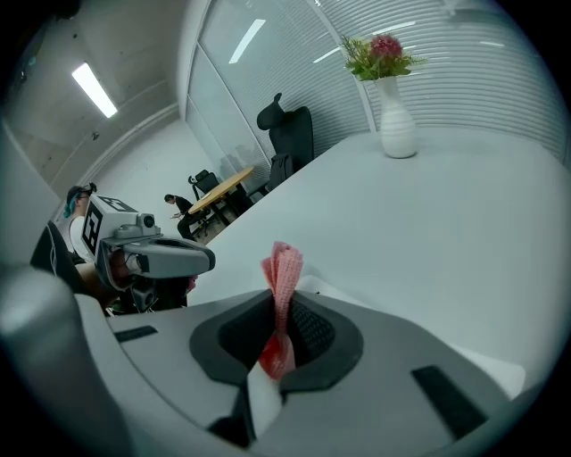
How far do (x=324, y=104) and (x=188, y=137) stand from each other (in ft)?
11.888

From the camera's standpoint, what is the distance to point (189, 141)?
8.870 feet

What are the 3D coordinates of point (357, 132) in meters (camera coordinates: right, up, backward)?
(0.451, 0.560, -0.660)

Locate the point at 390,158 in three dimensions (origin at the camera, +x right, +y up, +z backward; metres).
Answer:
(0.300, 0.186, -0.295)

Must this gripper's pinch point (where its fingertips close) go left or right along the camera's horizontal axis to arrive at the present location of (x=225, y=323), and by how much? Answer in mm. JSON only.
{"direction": "left", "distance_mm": 22}

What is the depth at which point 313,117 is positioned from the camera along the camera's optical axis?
0.783 metres

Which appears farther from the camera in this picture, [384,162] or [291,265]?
[384,162]

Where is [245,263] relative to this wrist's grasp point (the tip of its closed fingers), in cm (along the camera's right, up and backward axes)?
(-6.5, -2.3, -14.7)

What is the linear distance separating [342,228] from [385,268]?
9.2 cm

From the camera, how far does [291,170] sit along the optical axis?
0.861 m

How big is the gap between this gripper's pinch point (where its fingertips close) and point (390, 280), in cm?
12.4

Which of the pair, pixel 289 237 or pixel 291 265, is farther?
pixel 289 237

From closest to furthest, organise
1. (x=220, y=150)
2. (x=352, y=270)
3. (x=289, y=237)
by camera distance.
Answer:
(x=352, y=270) → (x=289, y=237) → (x=220, y=150)

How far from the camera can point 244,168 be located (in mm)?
2044

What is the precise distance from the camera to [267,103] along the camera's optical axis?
915mm

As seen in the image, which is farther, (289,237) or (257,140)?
(257,140)

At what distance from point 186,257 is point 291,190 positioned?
0.356 meters

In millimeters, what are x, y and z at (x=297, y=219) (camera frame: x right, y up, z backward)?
(32, 13, -287)

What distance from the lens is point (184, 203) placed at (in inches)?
104.76

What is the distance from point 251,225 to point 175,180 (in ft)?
12.538

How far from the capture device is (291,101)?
2.570ft

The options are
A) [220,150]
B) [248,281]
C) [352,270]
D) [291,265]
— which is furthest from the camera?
[220,150]

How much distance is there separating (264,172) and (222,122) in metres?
0.961

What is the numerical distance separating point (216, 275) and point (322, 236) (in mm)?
235

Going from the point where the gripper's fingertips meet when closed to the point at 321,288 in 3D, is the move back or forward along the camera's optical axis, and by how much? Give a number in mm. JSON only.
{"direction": "forward", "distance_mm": 21}

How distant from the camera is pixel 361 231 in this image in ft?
0.604

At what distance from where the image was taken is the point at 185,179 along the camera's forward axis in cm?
296.0
